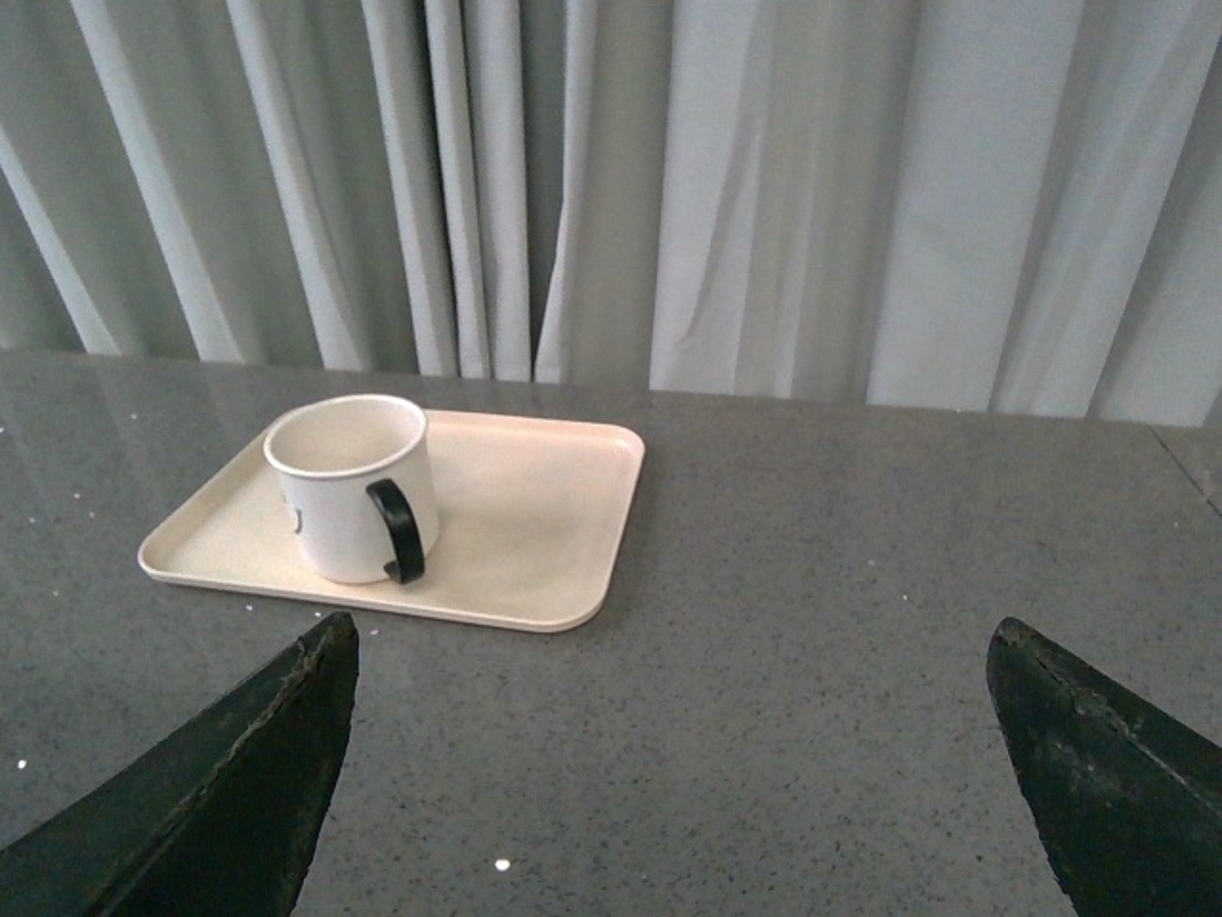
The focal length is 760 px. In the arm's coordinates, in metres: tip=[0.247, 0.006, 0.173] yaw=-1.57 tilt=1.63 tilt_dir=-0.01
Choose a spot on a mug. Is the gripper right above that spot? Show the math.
Mug: pixel (388, 495)
Where the gripper would land: below the picture
Offset right in the picture ≈ -0.133 m
Offset up in the picture ≈ 0.285 m
Picture right, in the arm's axes = (cos(yaw), sin(yaw)) = (cos(-1.57), sin(-1.57)) = (0.001, -1.000)
Picture up, in the arm's axes = (-sin(yaw), cos(yaw)) = (1.000, 0.001)
Move = offset right · picture right + offset up · picture up = -0.133 · (0.001, -1.000) + 0.285 · (1.000, 0.001) = (0.285, 0.133) m
Target = tip + move = (0.247, 0.006) + (0.285, 0.133) = (0.532, 0.139) m
Distance to move = √(0.285² + 0.133²) = 0.315 m
Lined up (within 0.02 m)? 0.315 ≥ 0.02, so no
